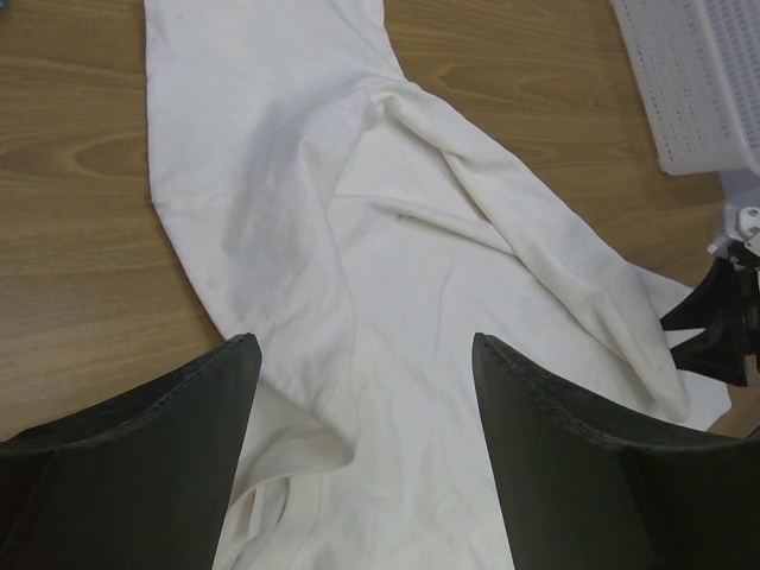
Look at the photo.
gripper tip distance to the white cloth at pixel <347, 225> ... 188 millimetres
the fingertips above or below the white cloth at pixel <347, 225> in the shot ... below
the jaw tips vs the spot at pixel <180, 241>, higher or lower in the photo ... lower
